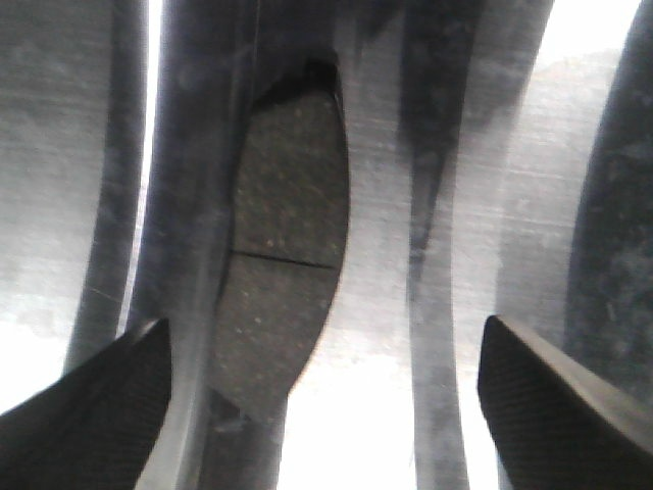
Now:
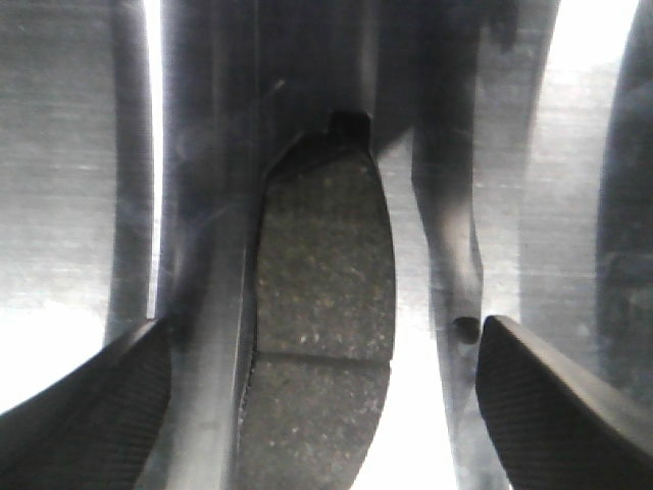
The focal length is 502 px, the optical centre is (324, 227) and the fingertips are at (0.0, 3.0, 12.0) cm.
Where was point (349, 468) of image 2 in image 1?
[300, 356]
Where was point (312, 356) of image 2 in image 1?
[276, 259]
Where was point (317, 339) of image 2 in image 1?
[281, 244]
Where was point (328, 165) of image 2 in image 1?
[299, 98]
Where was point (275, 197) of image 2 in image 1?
[256, 122]
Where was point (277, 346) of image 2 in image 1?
[248, 247]
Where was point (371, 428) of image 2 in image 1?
[320, 323]
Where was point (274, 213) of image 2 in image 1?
[254, 135]
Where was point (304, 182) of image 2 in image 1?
[279, 111]
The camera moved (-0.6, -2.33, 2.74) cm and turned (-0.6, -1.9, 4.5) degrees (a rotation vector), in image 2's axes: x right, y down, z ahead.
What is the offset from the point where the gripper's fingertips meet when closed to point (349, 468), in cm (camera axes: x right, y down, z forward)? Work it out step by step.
Match in image 1: (300, 356)
Lens distortion: small
Corrected for the turn = (300, 356) rotated by (0.6, 1.9, -4.5) degrees = (327, 351)
Shift in y = 351 − 468 = -117 px
Pixels from centre = 351 − 227 = 124 px
Depth = (focal length × move down − pixels from centre × move ahead) / shift = (502 × (-2.33) − 124 × 2.74) / (-117) = (-1169.66 − 339.76) / (-117) = -1509.42 / (-117) = 12.9 cm
Right of the camera = (x − centre x) × depth / focal length = (349 − 324) × 12.9 / 502 = 0.6 cm
Down from the camera = (y − centre y) × depth / focal length = (468 − 227) × 12.9 / 502 = 6.2 cm
Offset = (right, down, depth) − fingertips = (0.6, 6.2, 12.9) − (0.0, 3.0, 12.0) = (0.6, 3.2, 0.9) cm
Would the fingertips close on that exact spot? no
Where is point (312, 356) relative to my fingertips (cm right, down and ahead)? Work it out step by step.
Match in image 1: (276, 259)
Lens distortion: small
Corrected for the turn = (276, 259) rotated by (0.6, 1.9, -4.5) degrees = (295, 257)
Shift in y = 257 − 356 = -99 px
Pixels from centre = 257 − 227 = 30 px
Depth = (focal length × move down − pixels from centre × move ahead) / shift = (502 × (-2.33) − 30 × 2.74) / (-99) = (-1169.66 − 82.2) / (-99) = -1251.86 / (-99) = 12.6 cm
Right of the camera = (x − centre x) × depth / focal length = (312 − 324) × 12.6 / 502 = -0.3 cm
Down from the camera = (y − centre y) × depth / focal length = (356 − 227) × 12.6 / 502 = 3.2 cm
Offset = (right, down, depth) − fingertips = (-0.3, 3.2, 12.6) − (0.0, 3.0, 12.0) = (-0.3, 0.2, 0.6) cm
Would the fingertips close on that exact spot? yes
